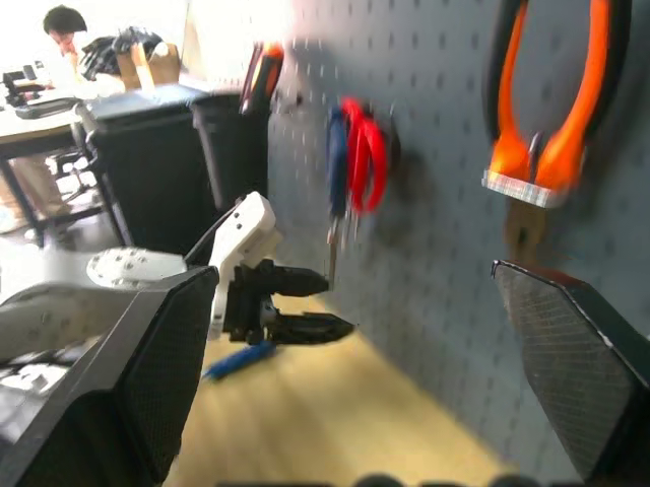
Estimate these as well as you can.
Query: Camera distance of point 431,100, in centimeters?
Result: 27.9cm
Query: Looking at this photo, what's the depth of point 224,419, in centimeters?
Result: 38.9cm
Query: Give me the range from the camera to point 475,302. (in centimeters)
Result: 31.6cm
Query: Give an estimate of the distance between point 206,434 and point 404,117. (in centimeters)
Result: 33.4cm
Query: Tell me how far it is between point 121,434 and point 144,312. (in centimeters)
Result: 2.1cm
